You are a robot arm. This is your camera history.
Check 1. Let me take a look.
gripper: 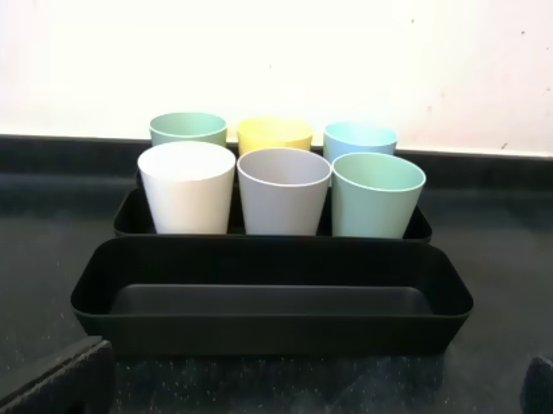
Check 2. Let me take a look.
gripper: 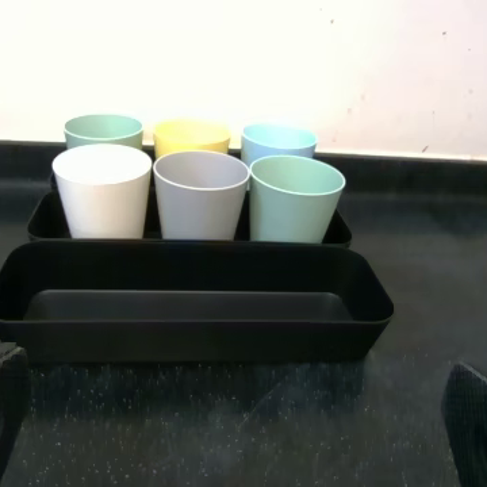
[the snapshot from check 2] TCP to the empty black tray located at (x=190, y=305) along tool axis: 21.4 cm
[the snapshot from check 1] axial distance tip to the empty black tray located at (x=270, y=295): 21.7 cm
